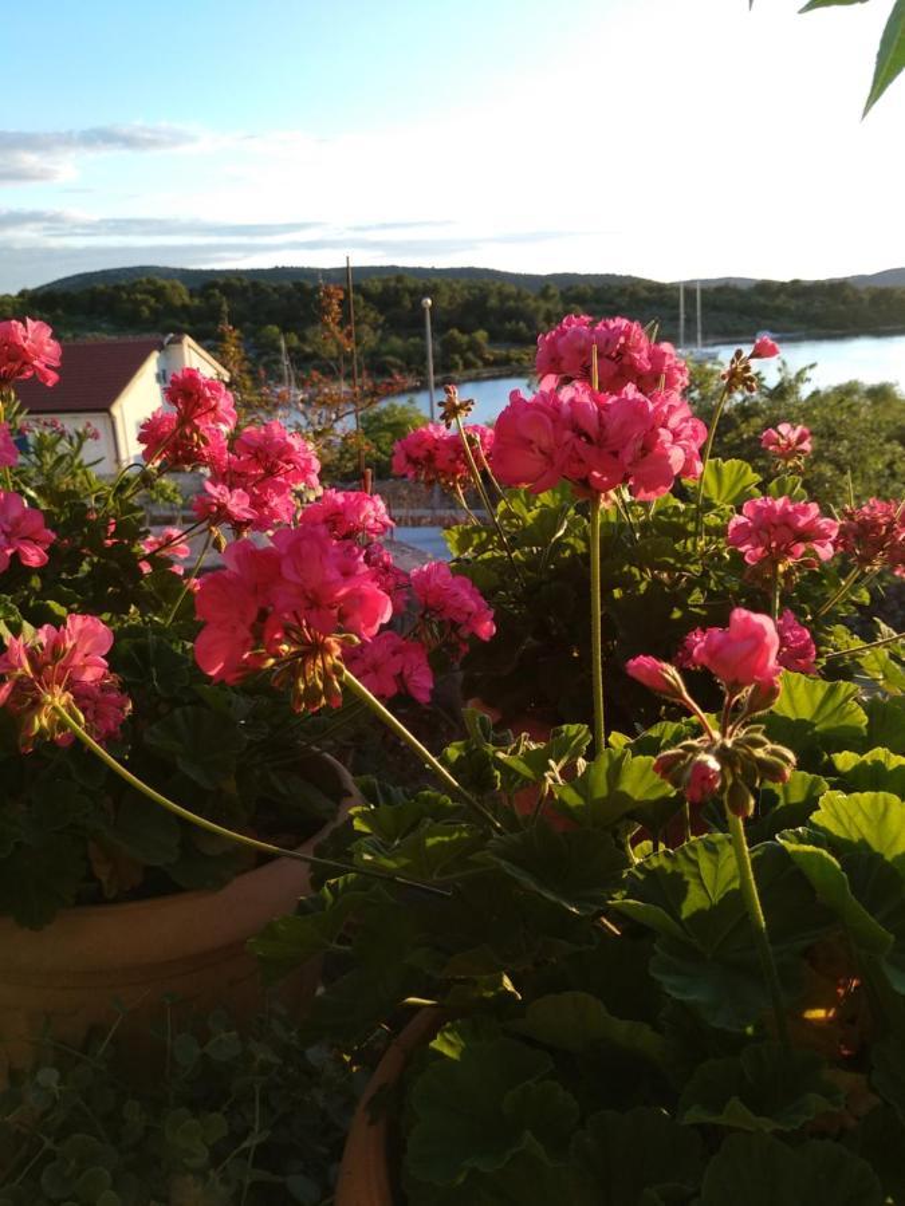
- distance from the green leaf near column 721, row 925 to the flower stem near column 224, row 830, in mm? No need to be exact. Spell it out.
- two hundred twenty-seven millimetres
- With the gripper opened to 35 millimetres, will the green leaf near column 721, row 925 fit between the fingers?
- no
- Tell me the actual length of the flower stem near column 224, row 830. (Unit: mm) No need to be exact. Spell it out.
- one hundred ninety-six millimetres
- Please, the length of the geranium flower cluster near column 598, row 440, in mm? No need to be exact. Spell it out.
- ninety-four millimetres
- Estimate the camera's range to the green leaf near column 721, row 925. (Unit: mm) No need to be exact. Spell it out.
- seven hundred eleven millimetres
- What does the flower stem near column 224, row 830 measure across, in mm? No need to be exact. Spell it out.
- four millimetres
